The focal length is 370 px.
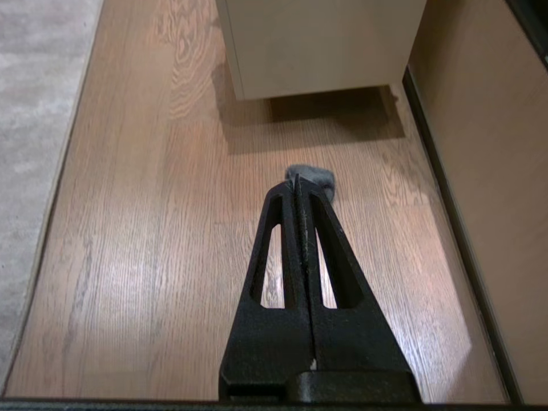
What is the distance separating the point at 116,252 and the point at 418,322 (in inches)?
25.28

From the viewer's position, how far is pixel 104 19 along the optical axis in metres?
1.192

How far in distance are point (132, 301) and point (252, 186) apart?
35.9cm

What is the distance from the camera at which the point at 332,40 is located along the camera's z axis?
73.2 cm

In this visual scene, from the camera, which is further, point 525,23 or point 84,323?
point 84,323

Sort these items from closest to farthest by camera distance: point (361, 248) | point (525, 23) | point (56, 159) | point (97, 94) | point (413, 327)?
1. point (525, 23)
2. point (413, 327)
3. point (361, 248)
4. point (56, 159)
5. point (97, 94)

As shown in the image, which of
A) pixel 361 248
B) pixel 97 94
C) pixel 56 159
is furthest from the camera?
pixel 97 94

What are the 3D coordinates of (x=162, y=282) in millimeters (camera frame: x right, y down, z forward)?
(-235, 159, 762)

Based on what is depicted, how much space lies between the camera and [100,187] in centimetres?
88.1

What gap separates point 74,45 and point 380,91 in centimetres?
95.0

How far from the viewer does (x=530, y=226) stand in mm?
545

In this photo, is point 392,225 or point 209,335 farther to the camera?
point 392,225

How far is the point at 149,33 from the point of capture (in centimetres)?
114.4

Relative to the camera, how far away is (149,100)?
100.8cm

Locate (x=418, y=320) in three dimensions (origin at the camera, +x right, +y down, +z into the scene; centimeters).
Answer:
(27.4, 21.8, 70.3)

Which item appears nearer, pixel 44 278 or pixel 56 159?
pixel 44 278

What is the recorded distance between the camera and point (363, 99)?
0.967 m

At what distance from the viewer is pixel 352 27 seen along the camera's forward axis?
28.00 inches

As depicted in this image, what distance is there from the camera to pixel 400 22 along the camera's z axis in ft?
2.337

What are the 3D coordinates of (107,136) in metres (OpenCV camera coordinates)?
(-0.442, -0.184, 0.956)

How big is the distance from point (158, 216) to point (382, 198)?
19.98 inches

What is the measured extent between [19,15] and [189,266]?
3.733 ft

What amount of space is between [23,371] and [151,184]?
0.462m
